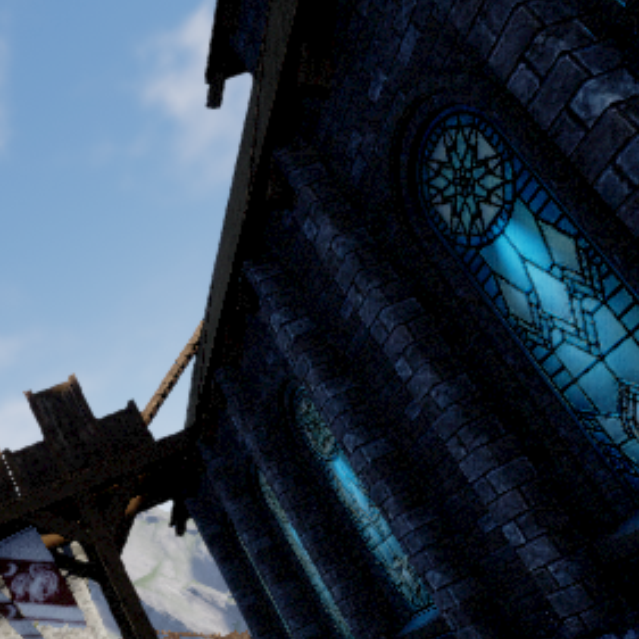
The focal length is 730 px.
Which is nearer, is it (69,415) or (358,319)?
(358,319)

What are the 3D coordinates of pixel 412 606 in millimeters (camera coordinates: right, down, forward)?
(1324, 4124, 10335)

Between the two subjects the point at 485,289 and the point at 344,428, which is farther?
the point at 344,428

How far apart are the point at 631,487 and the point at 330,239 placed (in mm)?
3791

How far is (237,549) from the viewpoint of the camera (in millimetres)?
16523

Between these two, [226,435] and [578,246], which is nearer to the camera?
[578,246]

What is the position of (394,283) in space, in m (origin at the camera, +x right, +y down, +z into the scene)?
(0.71, -0.31, 8.11)

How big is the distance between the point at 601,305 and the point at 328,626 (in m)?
9.11

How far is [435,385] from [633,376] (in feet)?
5.92

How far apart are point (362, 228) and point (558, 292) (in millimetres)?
2425

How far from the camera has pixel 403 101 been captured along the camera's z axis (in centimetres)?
730

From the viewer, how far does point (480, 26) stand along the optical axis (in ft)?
19.4

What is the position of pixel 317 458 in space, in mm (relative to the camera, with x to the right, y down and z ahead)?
(-67, 2216, 11511)

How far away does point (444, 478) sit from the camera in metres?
8.63

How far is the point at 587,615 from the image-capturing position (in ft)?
21.7

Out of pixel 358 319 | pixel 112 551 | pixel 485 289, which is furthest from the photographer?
pixel 112 551

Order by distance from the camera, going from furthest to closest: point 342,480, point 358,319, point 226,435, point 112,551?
point 226,435 → point 112,551 → point 342,480 → point 358,319

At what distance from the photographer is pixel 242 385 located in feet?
41.7

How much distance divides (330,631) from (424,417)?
21.4 ft

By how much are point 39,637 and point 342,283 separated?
967 cm

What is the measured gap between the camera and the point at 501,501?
718 centimetres

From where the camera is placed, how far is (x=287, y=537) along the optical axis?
13.7 metres

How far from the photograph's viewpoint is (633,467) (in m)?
6.50
